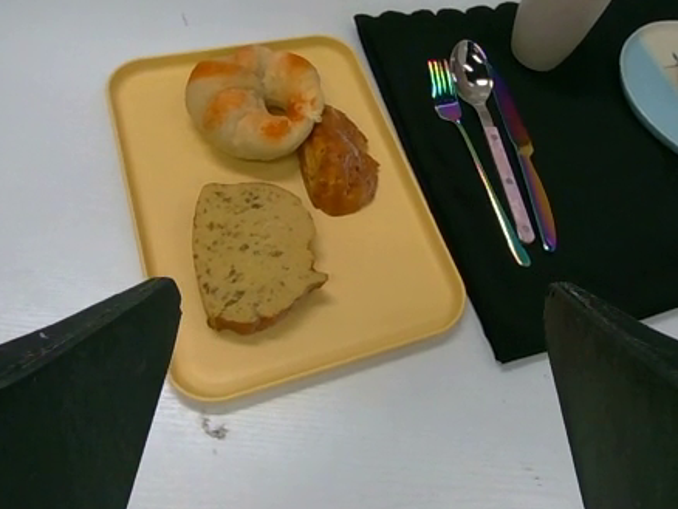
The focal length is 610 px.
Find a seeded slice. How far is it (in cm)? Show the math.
Position in the image: (253, 257)
Edges: (196, 267), (315, 235)
Span in pixels = √((315 - 196)² + (267 - 235)²) = 123 px
Real span ≈ 8.6 cm
Depth = focal length · real span / span in pixels = 610 · 8.6 / 123 = 42.7 cm
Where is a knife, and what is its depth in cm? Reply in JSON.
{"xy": [527, 160], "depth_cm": 53.3}
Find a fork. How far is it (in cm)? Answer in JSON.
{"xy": [477, 160], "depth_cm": 52.2}
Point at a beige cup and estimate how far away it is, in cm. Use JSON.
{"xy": [562, 2], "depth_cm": 52.2}
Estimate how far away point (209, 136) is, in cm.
46.6
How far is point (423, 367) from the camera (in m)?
0.429
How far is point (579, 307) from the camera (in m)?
0.123
